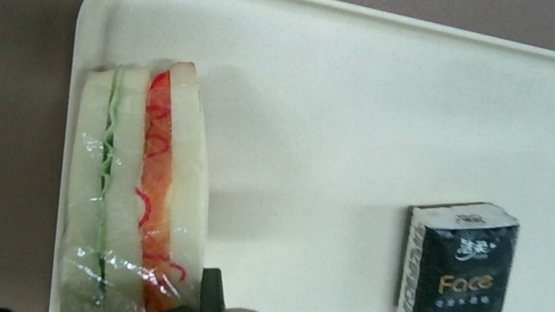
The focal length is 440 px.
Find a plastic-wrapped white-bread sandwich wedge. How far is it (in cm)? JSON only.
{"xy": [133, 187], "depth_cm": 15.9}
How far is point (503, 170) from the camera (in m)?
0.264
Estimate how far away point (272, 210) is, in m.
0.245
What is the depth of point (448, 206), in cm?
26.3
